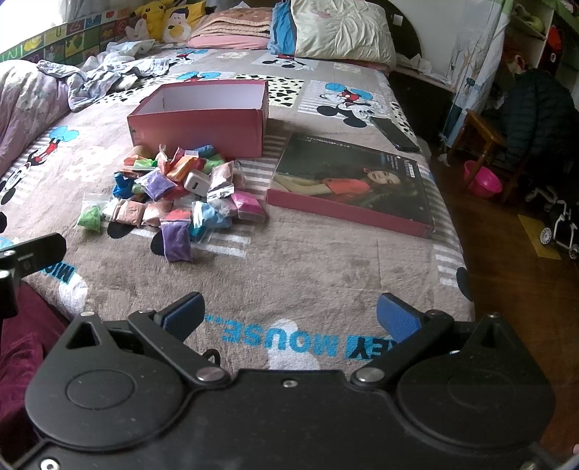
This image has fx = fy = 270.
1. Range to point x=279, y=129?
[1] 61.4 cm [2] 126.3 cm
1
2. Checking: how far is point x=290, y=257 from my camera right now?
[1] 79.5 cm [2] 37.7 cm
2
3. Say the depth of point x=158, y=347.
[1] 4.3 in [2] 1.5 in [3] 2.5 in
3
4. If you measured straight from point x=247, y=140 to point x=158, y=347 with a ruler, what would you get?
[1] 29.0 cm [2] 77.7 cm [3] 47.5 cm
3
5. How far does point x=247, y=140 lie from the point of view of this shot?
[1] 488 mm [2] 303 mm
1
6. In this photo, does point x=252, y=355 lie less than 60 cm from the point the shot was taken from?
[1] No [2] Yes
2
